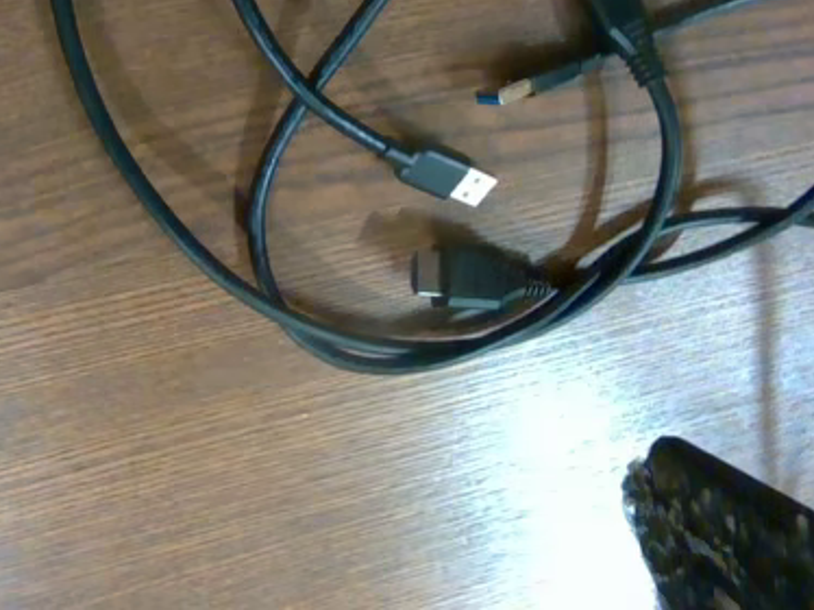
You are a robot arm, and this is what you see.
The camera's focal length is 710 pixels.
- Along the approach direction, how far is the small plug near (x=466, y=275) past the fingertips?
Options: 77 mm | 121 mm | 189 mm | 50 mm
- 121 mm
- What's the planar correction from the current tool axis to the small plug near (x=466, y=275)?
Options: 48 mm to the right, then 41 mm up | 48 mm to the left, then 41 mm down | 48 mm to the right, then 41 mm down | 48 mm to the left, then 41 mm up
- 48 mm to the right, then 41 mm down
